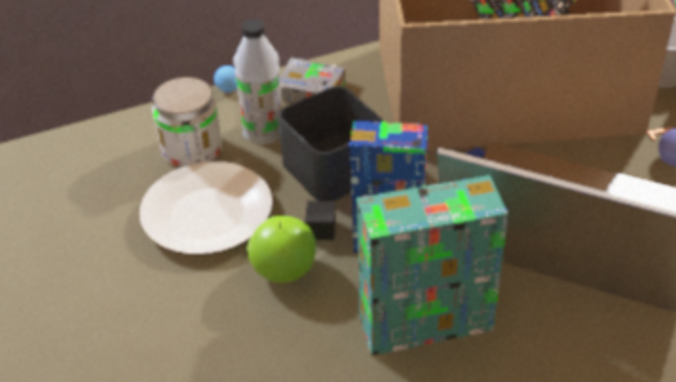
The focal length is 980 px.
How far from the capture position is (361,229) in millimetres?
1075

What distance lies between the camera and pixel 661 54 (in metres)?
1.336

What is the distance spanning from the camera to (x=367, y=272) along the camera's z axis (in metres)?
1.087

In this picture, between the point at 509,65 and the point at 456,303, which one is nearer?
the point at 456,303

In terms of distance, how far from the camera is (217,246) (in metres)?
1.283

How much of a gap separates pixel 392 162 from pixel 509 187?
0.477 feet

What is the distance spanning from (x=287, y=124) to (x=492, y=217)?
39.4 centimetres

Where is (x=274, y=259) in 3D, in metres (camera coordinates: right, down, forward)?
(-0.075, 0.083, 1.204)

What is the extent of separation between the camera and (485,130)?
1.410 m

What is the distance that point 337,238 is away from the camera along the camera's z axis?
130.7 centimetres

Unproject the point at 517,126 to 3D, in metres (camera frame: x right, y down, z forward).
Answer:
(0.262, -0.094, 1.409)

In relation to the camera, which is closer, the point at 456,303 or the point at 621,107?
the point at 456,303

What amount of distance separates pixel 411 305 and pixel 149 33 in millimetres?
903

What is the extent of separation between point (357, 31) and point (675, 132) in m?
0.809

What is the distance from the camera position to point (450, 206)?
1056mm

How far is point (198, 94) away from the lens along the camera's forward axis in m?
1.373
